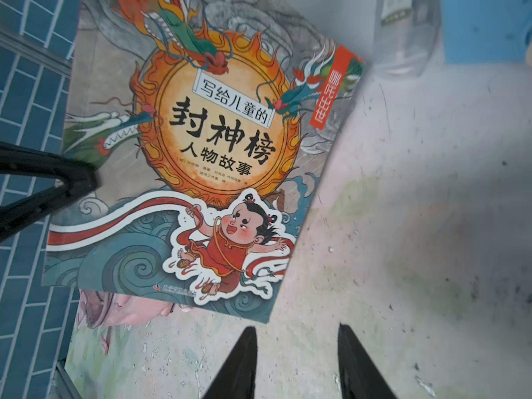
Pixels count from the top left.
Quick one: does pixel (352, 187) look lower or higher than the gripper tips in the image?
higher

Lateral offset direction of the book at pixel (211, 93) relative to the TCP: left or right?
left

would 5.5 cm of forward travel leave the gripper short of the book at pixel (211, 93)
yes

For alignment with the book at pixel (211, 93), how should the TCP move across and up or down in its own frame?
left 5.0 cm, up 8.4 cm

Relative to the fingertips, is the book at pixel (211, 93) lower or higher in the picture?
higher

